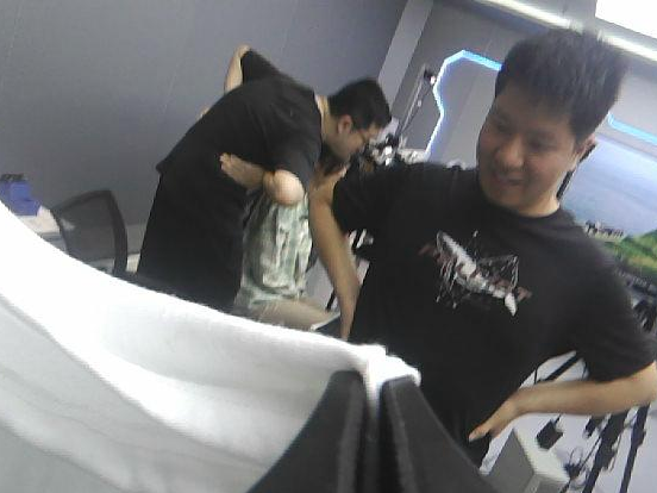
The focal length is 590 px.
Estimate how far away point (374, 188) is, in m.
1.046
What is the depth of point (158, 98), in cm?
297.1
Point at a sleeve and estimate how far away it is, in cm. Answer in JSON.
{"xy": [613, 345], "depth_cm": 95.7}
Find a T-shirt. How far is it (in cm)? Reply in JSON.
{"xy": [479, 291], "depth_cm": 92.5}
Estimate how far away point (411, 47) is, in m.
5.120
